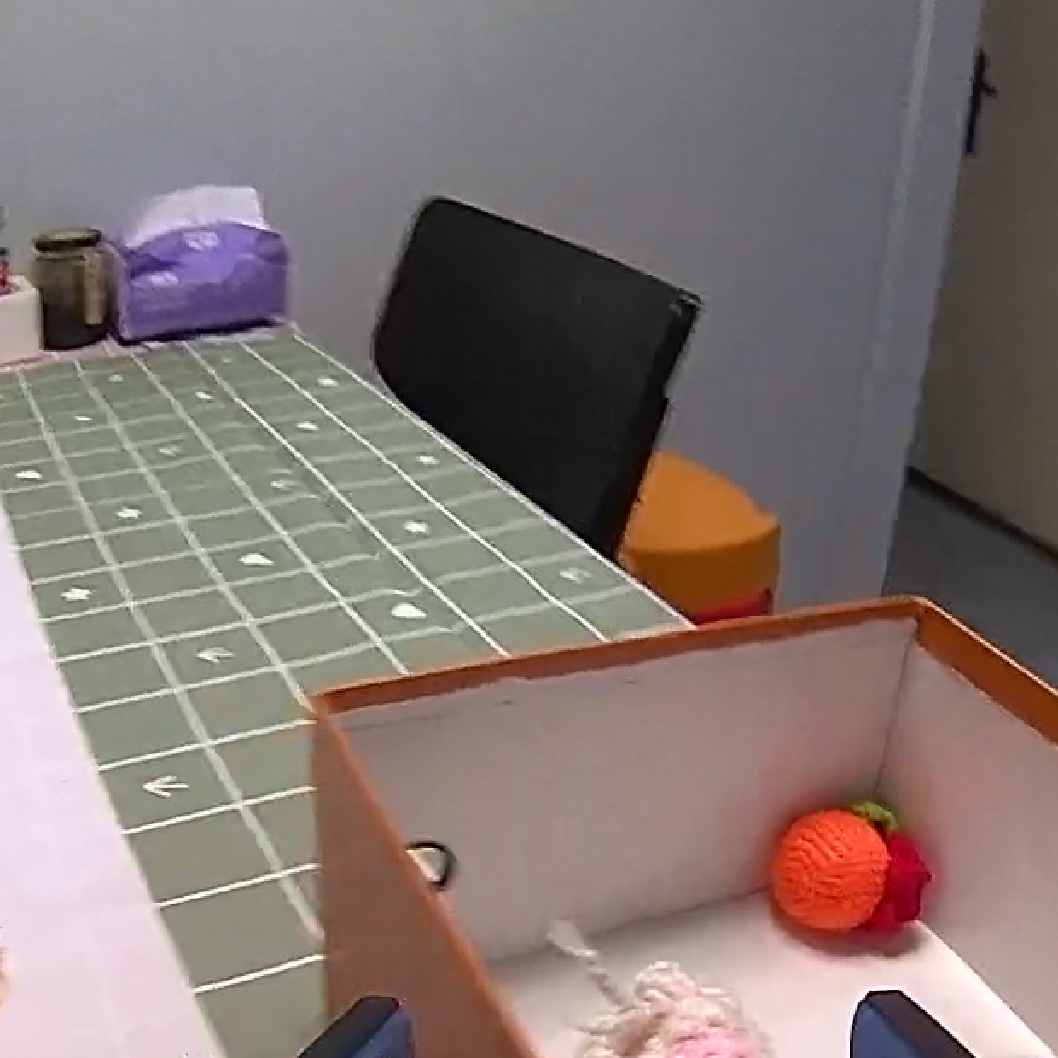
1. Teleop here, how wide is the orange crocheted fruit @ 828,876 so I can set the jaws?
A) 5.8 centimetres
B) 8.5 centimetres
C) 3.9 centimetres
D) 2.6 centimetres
C) 3.9 centimetres
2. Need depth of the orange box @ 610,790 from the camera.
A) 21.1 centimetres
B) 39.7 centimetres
B) 39.7 centimetres
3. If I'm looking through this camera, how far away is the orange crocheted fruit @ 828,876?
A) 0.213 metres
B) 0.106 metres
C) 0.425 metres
C) 0.425 metres
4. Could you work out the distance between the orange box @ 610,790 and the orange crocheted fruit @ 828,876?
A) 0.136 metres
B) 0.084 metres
B) 0.084 metres
